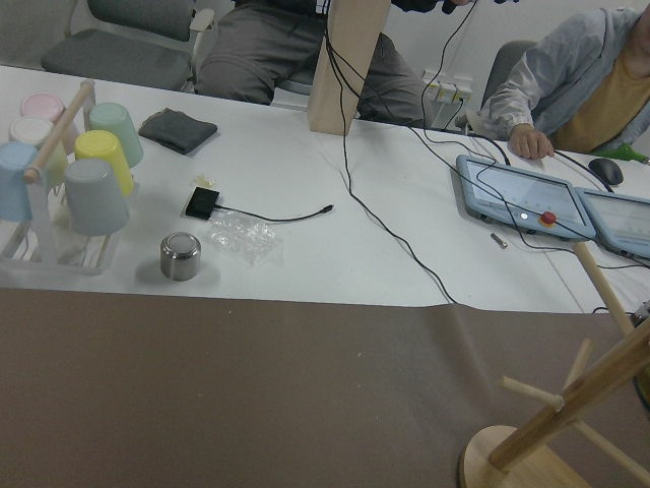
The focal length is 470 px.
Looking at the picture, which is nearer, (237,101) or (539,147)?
(237,101)

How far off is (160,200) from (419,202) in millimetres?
527

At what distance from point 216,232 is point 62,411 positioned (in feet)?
1.349

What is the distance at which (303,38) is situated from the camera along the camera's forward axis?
1310 mm

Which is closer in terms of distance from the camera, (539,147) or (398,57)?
(539,147)

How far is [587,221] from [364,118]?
0.643 meters

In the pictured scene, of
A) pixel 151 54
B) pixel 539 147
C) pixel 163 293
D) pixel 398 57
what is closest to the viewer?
pixel 163 293

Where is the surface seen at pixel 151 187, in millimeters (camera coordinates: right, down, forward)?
(-310, -106, 844)

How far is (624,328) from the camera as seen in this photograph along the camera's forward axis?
36.0 centimetres

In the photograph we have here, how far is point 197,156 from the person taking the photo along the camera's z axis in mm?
941

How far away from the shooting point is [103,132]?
64.6cm

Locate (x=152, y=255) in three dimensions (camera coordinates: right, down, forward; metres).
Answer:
(-0.269, 0.014, 0.736)

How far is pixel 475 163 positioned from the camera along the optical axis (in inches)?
45.02

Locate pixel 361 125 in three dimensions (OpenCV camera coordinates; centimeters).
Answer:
(9.1, -30.9, 120.3)

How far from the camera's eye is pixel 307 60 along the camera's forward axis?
53.61 inches

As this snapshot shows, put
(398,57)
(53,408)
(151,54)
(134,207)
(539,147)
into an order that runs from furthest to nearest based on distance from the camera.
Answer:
(151,54) > (398,57) > (539,147) > (134,207) > (53,408)

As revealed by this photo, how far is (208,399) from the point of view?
0.477m

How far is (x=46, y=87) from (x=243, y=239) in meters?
0.570

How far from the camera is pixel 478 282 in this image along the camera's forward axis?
0.876 m

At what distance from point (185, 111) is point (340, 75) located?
352 mm

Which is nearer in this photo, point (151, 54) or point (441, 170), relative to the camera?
point (441, 170)

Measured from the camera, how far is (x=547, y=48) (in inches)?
56.53

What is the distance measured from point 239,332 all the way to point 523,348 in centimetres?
37.9
